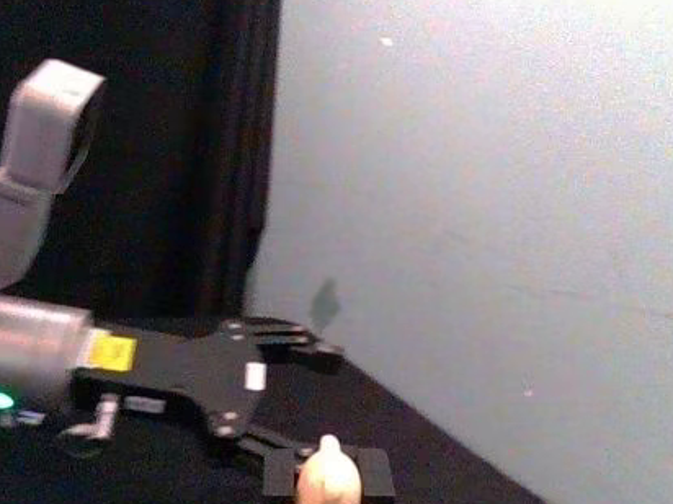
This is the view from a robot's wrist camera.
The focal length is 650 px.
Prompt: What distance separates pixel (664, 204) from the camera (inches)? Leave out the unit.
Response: 18.0

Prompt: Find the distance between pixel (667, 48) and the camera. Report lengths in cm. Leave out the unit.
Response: 45.8

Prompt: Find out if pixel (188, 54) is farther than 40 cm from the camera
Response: yes

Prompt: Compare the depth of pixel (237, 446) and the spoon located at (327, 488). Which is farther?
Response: pixel (237, 446)

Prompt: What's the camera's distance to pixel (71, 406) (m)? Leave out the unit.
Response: 0.321

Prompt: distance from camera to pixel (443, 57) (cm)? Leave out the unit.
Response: 65.2

